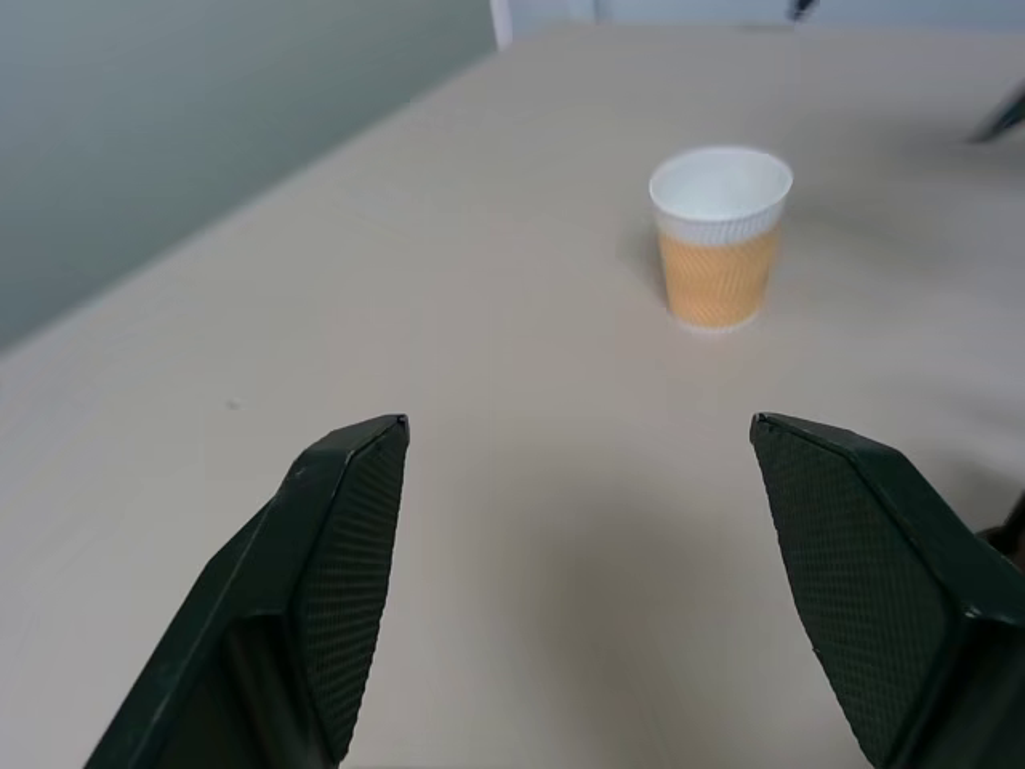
the pale orange paper cup - width:
63 millimetres.
length of the pale orange paper cup:
102 millimetres.
